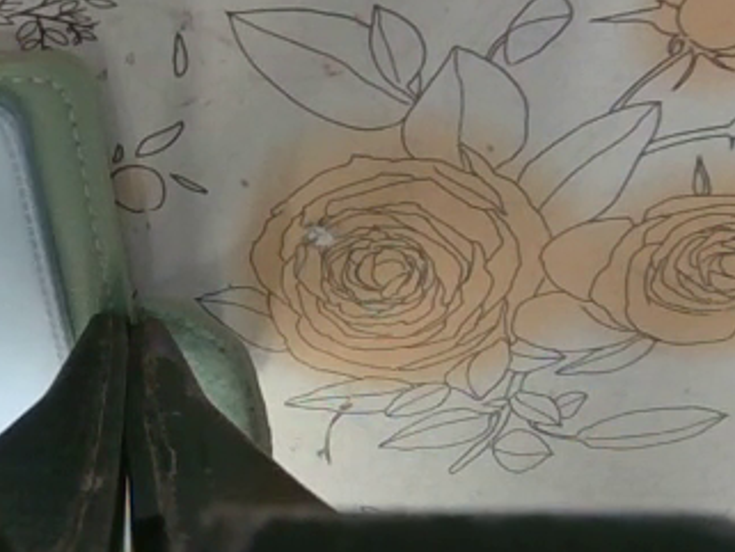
So how far away from us is the point at (436,35) in this picture, in millimeters? No need to be exact. Use a full sentence.

The distance from the camera to the point at (436,35) is 122 mm.

Tell me how far into the scene the point at (610,122) sits, measured from the camera. (in millimeters) No need to be exact. Use a full sentence.

The point at (610,122) appears at a camera distance of 131 mm.

What's the z-distance of the point at (115,273) from the camera, in millimeters? No need to be exact. Use a full sentence.

The z-distance from the camera to the point at (115,273) is 141 mm.

What depth does the camera see the point at (678,337) at, in millimeters? No need to be exact. Use a full sentence.

The distance between the lens and the point at (678,337) is 154 mm.

In this photo, does the point at (129,317) lie less than 200 mm from the point the shot was taken from? Yes or no?

Yes.

Tell me the distance between the point at (610,122) and the point at (678,337). (in millimeters) No need to be exact. Use a full sentence.

From the point at (610,122) to the point at (678,337) it is 38 mm.

camera to the point at (296,230) distance pls
(in millimeters) No need to be exact. Use a full sentence.

Looking through the camera, the point at (296,230) is about 140 mm away.

